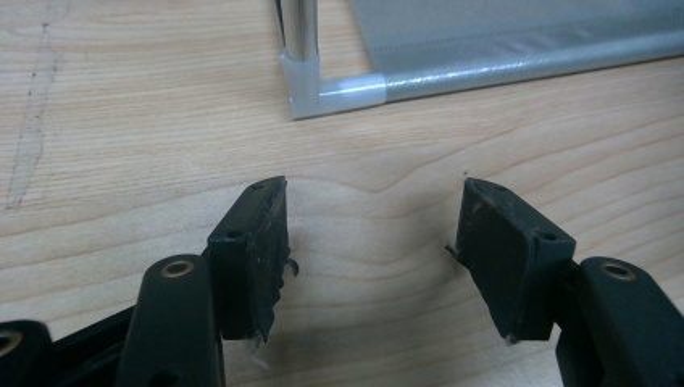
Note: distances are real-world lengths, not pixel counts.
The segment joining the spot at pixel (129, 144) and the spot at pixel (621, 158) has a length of 18 cm.
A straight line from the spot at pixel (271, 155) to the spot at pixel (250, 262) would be 6 cm long.
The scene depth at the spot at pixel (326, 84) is 13 cm.
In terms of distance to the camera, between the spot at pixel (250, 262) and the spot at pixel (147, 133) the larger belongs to the spot at pixel (147, 133).
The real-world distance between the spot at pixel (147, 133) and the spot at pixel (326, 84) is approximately 7 cm.
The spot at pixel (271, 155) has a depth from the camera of 13 cm.
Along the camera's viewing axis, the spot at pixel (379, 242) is 11 cm out.
